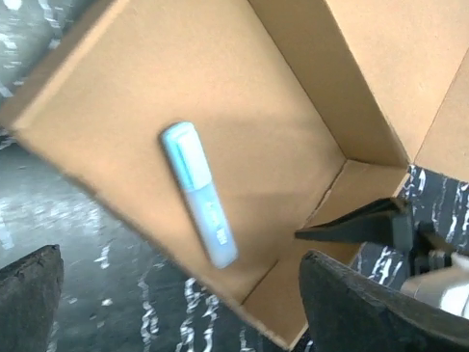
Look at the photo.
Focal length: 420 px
### Is it the cardboard at (342,76) or the blue marker at (180,139) that's closer to the gripper fingers?
blue marker

